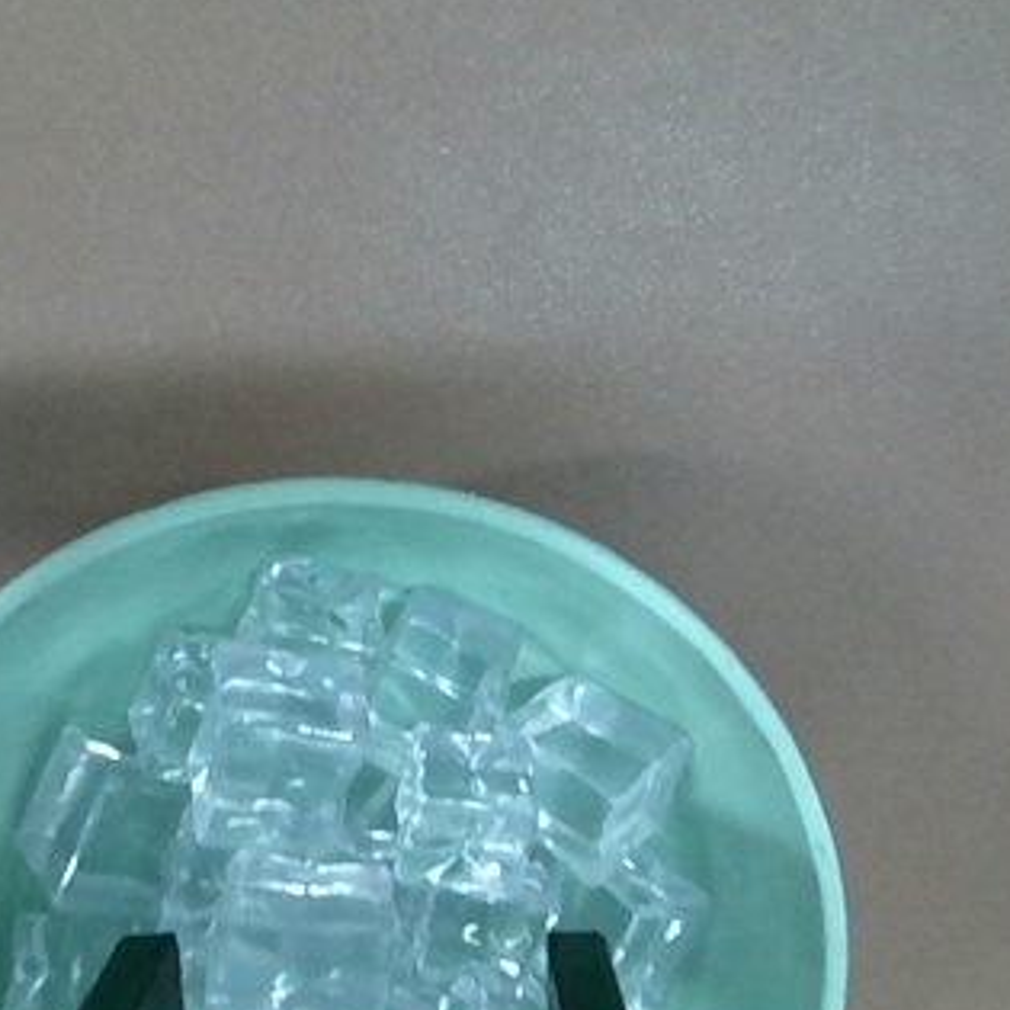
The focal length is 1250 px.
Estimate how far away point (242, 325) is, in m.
0.200
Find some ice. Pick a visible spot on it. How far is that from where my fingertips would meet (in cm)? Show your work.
Where the fingertips would meet: pixel (361, 998), depth: about 16.4 cm
Ice: pixel (610, 758), depth: about 18.8 cm
Ahead = object depth - fingertip depth = 18.8 - 16.4 = 2.4 cm
Right of the fingertips: about 3.6 cm
Down from the fingertips: about -2.8 cm
Distance = sqrt(ahead^2 + right^2 + down^2) = sqrt(2.4^2 + 3.6^2 + (-2.8)^2) = 5.2 cm
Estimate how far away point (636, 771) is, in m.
0.187
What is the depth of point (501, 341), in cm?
20.1
